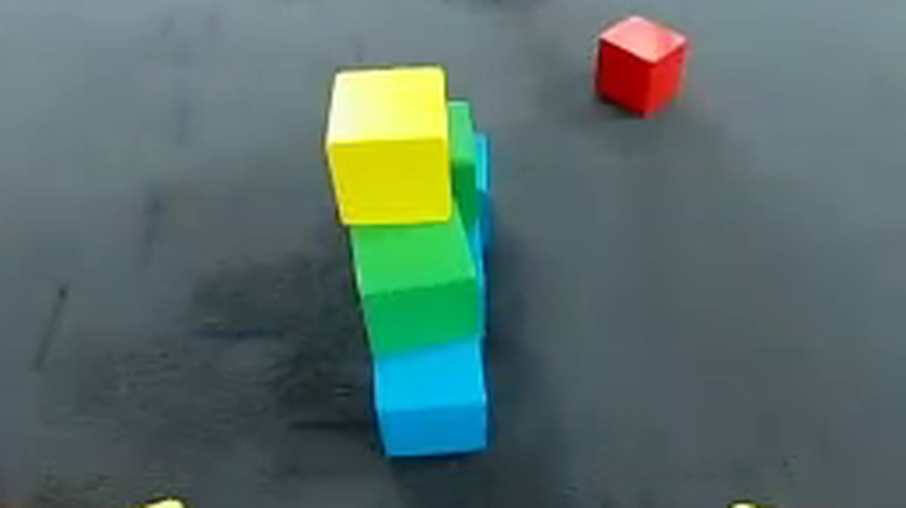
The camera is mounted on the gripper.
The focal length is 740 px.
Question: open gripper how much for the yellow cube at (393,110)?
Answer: My estimate is 3.1 cm.

